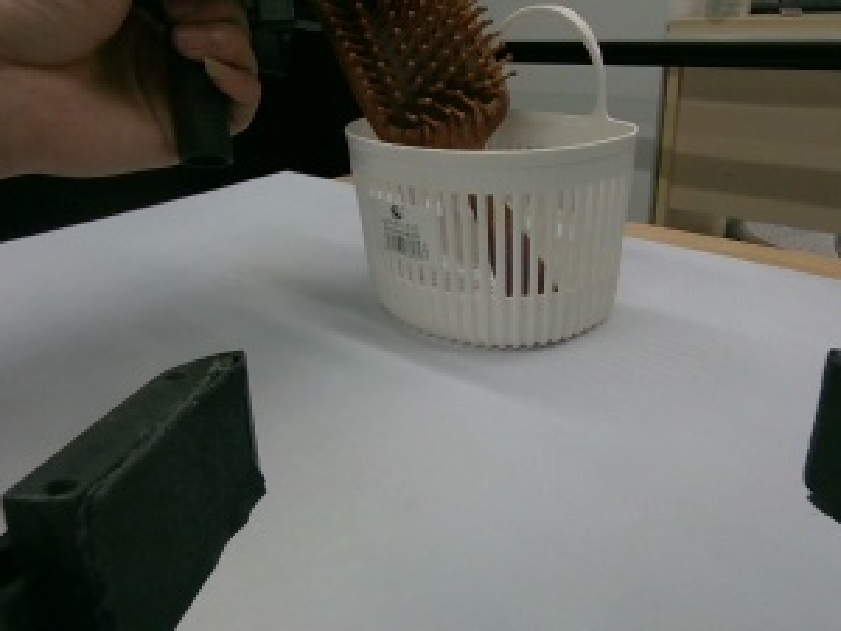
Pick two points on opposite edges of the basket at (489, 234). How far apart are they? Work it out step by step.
Physical span: about 13.9 cm
Opposite edges: (360, 209), (633, 158)
Span in the image = sqrt((633 - 360)^2 + (209 - 158)^2) = 278 px
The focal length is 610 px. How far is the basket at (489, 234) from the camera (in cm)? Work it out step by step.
Depth = focal length * physical span / span in the image = 610 * 13.9 / 278 = 30.5 cm
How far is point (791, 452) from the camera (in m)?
0.23
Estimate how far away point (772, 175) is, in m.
1.34
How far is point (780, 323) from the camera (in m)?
0.33
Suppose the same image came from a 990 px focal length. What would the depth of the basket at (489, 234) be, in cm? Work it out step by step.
Depth = focal length * physical span / span in the image = 990 * 13.9 / 278 = 49.5 cm
